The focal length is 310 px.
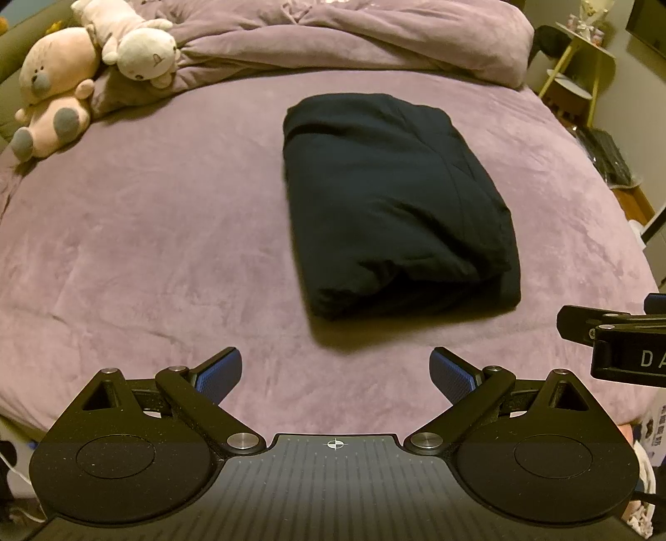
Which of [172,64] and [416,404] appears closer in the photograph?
[416,404]

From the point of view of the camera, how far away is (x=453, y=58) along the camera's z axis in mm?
635

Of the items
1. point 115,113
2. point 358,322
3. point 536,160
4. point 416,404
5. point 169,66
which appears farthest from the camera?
point 115,113

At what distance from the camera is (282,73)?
2.270 ft

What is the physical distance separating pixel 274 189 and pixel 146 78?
1.802ft

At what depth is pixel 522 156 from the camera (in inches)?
19.82

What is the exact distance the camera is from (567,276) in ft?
1.181

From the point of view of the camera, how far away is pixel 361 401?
0.988 feet

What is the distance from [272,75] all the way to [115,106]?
1.565 feet

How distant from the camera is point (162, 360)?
1.058ft

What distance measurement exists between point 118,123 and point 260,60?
16.76 inches

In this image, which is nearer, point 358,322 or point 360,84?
point 358,322

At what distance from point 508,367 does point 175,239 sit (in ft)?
1.544

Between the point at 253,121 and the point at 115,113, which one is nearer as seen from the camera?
the point at 253,121

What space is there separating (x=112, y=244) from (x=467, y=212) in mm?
497

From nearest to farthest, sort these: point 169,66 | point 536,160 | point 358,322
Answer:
point 358,322, point 536,160, point 169,66

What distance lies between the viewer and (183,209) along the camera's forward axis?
17.19 inches

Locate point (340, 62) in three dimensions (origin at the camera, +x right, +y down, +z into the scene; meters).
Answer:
(0.020, -0.551, 0.670)

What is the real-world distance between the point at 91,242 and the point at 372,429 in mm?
506

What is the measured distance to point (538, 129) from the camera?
56.4cm

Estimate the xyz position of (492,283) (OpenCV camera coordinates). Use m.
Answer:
(0.178, 0.008, 0.316)

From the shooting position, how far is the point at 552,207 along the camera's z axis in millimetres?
431

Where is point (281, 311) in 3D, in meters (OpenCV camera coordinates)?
(-0.059, 0.040, 0.350)
